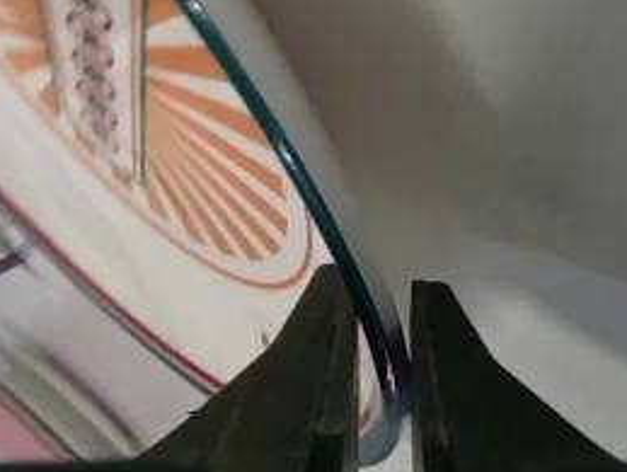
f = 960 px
- camera range to the surface at (250, 386): 0.10 m.
- depth at the surface at (289, 446): 0.08 m.
- the surface at (151, 64) camera range: 0.17 m.
- the surface at (606, 347) camera range: 0.14 m.
- the surface at (482, 175) distance from the surface at (151, 64): 0.07 m.
- farthest of the surface at (482, 175) and the surface at (574, 81): The surface at (482, 175).
- the surface at (393, 262)–the surface at (606, 347) distance: 0.05 m.
